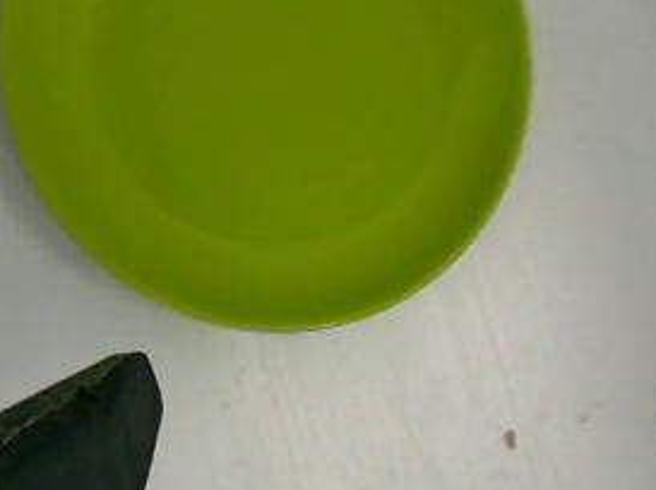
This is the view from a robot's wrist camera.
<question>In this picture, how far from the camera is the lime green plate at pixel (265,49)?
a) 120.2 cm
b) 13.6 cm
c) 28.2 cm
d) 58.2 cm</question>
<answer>c) 28.2 cm</answer>
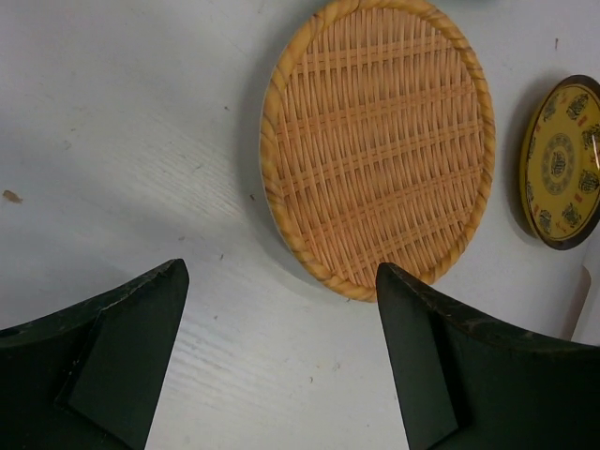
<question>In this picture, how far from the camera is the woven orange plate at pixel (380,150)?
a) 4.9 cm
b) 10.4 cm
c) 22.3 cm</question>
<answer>c) 22.3 cm</answer>
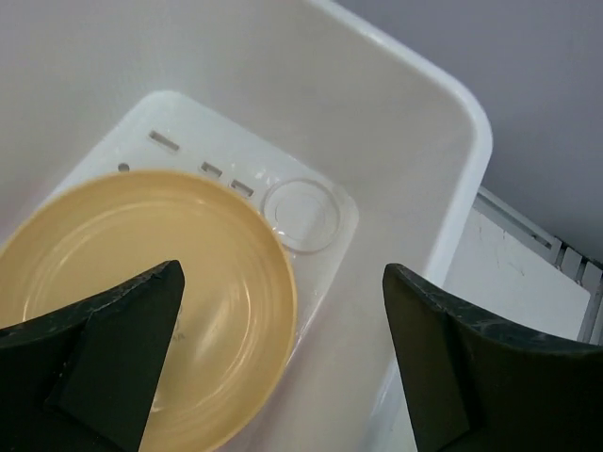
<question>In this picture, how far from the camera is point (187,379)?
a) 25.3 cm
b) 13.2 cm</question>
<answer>a) 25.3 cm</answer>
